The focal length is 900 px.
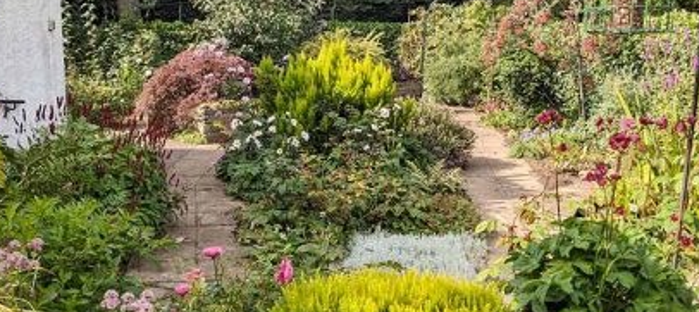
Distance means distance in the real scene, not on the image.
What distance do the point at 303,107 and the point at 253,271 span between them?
271 centimetres

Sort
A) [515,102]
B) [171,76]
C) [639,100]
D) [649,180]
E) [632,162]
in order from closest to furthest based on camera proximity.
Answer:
[649,180] → [632,162] → [639,100] → [171,76] → [515,102]

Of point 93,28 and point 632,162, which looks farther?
point 93,28

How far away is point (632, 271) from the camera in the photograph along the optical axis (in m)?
3.32

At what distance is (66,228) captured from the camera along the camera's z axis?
4.45 metres

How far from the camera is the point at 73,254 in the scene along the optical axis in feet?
14.3

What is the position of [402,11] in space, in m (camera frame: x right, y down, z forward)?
(1.11, -3.06, 19.28)

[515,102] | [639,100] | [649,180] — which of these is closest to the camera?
[649,180]

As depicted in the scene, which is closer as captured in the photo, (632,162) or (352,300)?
(352,300)

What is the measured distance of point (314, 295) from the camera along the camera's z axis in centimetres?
326

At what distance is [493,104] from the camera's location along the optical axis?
11.3 m

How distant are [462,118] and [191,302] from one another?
8532 millimetres

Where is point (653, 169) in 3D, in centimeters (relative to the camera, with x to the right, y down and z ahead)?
(194, 9, 581)

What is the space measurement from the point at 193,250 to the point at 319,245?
0.80m

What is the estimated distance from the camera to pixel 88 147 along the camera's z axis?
5493 millimetres

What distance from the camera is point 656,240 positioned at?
4.80m

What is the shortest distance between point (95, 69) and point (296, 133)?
659 cm

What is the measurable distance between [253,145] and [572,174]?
277 centimetres

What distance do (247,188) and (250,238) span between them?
116 cm

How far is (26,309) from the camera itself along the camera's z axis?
3.79 meters

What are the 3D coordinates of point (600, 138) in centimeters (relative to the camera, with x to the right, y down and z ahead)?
(224, -15, 813)

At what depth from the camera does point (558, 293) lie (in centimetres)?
330

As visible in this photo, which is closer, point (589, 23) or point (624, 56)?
point (589, 23)
